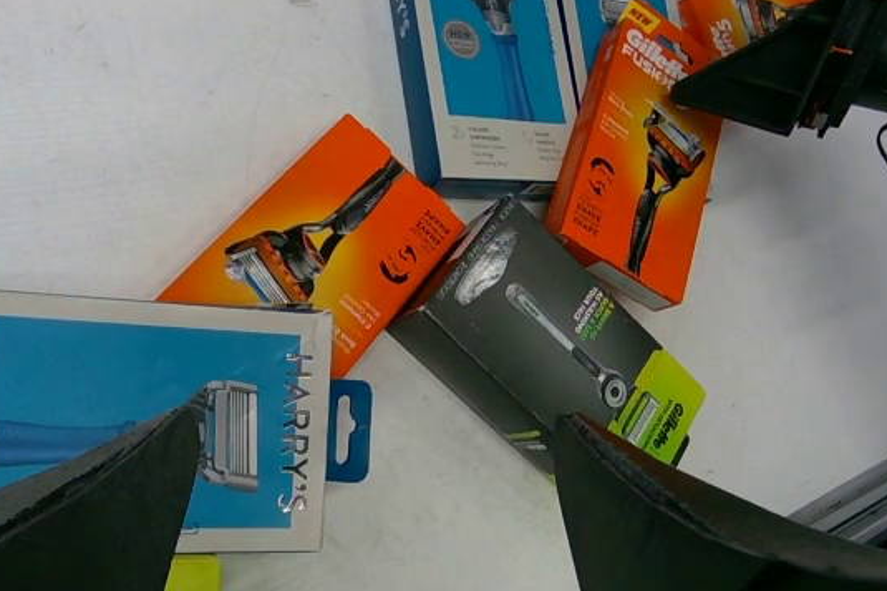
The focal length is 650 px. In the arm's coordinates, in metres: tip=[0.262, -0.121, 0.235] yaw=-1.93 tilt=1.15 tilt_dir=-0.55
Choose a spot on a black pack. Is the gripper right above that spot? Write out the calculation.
Black pack: at (552, 332)
Where the gripper would land: (254, 460)
Offset right in the image: about 0.165 m
Offset up in the image: about 0.077 m
Image right, in the arm's axes = (cos(yaw), sin(yaw)) = (cos(-1.93), sin(-1.93)) = (-0.352, -0.936)
Image up, in the arm's axes = (-sin(yaw), cos(yaw)) = (0.936, -0.352)
Move = offset right * image right + offset up * image up = 0.165 * (-0.352, -0.936) + 0.077 * (0.936, -0.352) = (0.014, -0.182) m
Goal = tip + move = (0.262, -0.121) + (0.014, -0.182) = (0.276, -0.303) m
Length of the move = sqrt(0.014^2 + (-0.182)^2) = 0.183 m
Lined up (within 0.02 m)? 0.183 >= 0.02, so no
